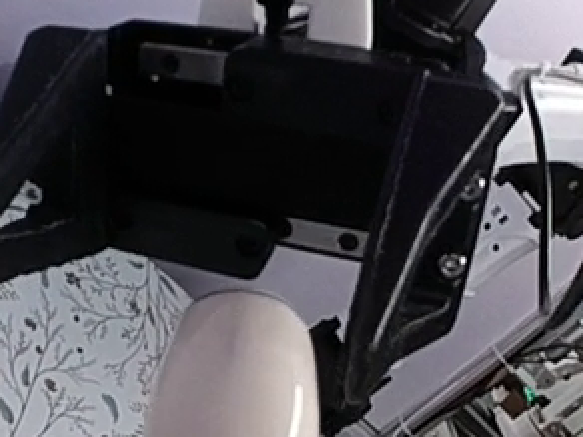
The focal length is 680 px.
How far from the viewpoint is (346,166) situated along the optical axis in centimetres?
18.8

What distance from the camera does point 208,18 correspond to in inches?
7.78

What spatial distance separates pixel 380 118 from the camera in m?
0.170

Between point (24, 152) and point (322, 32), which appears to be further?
point (322, 32)

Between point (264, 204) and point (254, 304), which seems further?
point (264, 204)

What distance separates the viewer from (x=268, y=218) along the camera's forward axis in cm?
19.4

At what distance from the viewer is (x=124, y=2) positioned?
0.699 meters

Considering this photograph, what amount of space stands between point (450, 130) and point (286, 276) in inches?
24.85

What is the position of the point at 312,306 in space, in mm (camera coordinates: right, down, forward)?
(25, 101, 782)

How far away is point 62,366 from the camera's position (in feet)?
1.634

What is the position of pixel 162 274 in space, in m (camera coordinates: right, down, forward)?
(-0.144, 0.063, 0.754)

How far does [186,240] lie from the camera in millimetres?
195

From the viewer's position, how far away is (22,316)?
50.0cm

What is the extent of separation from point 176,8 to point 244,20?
548 millimetres

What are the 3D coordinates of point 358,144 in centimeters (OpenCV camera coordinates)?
(1.8, -2.0, 18.1)

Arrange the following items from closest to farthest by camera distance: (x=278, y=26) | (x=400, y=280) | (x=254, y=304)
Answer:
(x=254, y=304)
(x=400, y=280)
(x=278, y=26)

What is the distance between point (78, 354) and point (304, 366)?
48.3cm

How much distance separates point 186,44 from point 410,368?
2.432 feet

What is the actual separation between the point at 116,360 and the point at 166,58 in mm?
426

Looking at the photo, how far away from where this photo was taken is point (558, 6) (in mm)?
711

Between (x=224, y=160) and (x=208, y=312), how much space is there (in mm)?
110

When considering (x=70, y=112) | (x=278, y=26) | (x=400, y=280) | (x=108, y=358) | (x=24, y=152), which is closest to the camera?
(x=400, y=280)

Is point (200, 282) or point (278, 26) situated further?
point (200, 282)
